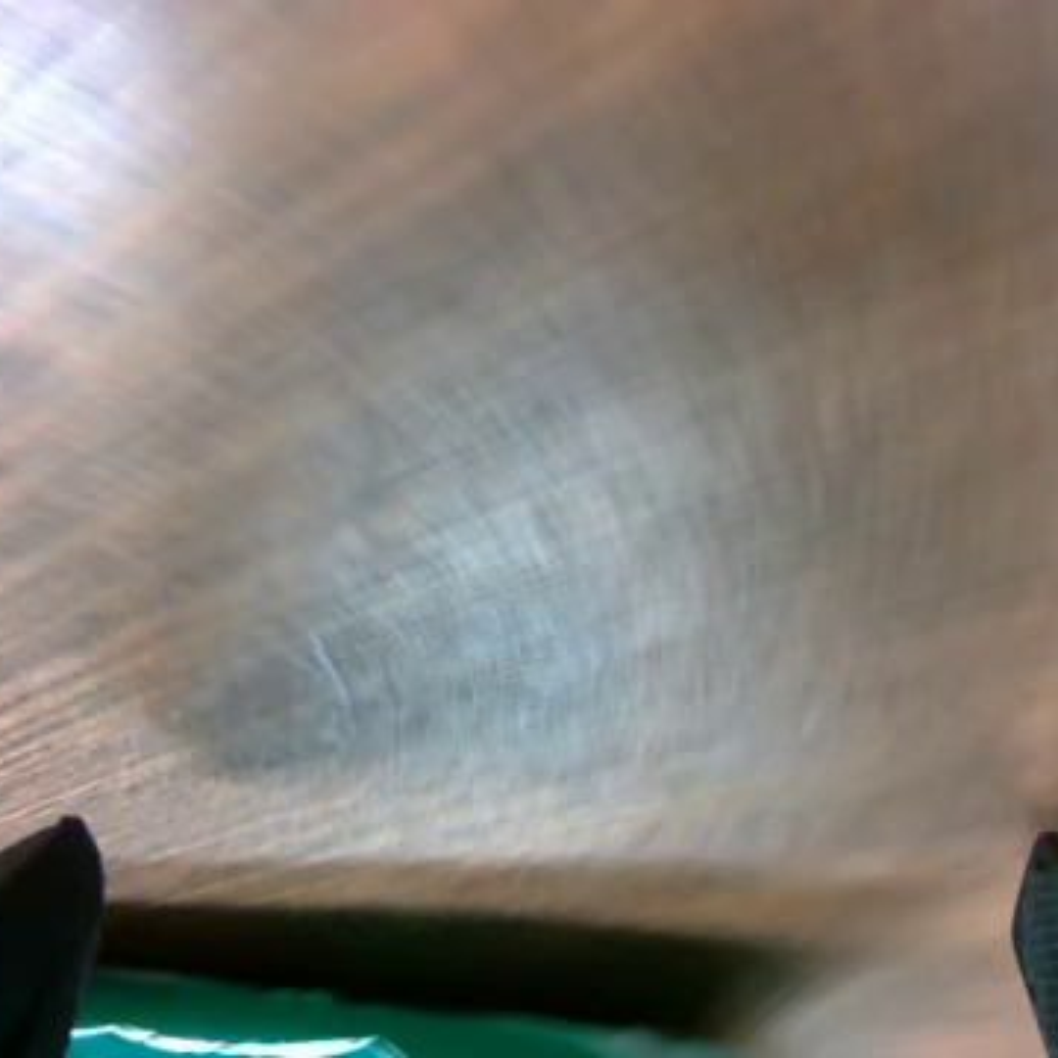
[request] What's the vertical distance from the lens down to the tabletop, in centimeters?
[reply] 5.7 cm
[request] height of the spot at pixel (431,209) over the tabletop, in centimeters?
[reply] 0.0 cm
